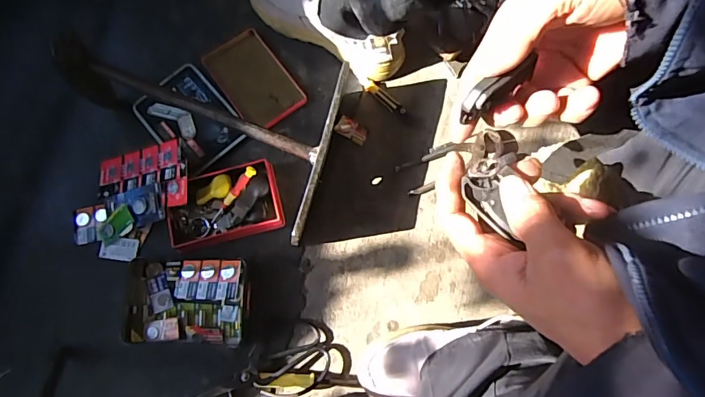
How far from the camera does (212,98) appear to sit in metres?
0.67

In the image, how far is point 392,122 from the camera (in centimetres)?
67.8

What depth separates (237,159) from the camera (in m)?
0.66

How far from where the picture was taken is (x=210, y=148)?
655mm

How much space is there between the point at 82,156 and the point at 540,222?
2.128 feet

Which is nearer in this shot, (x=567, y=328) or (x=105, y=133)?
(x=567, y=328)

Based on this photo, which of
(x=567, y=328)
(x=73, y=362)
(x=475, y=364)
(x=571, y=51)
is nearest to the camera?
(x=567, y=328)

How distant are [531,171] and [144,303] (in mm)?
507

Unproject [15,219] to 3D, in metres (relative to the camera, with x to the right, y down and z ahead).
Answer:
(-0.493, 0.031, 0.643)

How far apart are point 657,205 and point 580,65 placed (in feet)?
0.33

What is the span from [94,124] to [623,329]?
27.34 inches

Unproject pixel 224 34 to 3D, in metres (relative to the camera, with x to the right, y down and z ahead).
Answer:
(-0.201, -0.258, 0.712)

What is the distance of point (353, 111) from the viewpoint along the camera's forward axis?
692 millimetres

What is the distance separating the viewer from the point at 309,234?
2.095ft

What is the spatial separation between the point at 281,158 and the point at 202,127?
12.4 cm

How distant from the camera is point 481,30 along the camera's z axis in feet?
2.35

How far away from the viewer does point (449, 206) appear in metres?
0.30

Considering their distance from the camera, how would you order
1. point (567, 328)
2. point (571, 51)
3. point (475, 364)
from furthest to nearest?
point (475, 364), point (571, 51), point (567, 328)

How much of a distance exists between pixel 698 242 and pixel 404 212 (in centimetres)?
41.6

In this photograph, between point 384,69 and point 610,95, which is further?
point 384,69

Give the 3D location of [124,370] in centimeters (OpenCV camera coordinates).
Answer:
(-30.0, 22.6, 58.0)

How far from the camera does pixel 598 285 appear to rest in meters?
0.23

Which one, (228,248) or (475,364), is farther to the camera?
(228,248)
